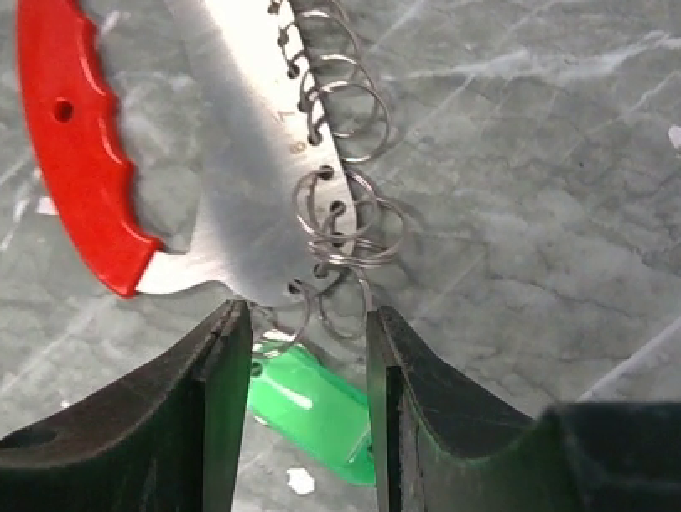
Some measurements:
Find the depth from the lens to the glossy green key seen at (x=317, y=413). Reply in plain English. The camera is 0.177 metres from the glossy green key seen at (x=317, y=413).
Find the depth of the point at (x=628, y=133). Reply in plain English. The camera is 0.164 metres from the point at (x=628, y=133).
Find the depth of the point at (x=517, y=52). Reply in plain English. The camera is 0.171 metres from the point at (x=517, y=52).
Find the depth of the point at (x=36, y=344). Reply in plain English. The camera is 0.200 metres from the point at (x=36, y=344).
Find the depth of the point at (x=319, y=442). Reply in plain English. The camera is 0.177 metres from the point at (x=319, y=442).
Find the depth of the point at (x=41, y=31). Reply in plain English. The camera is 0.202 metres from the point at (x=41, y=31).
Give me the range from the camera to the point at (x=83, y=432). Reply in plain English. Its depth is about 0.080 metres.
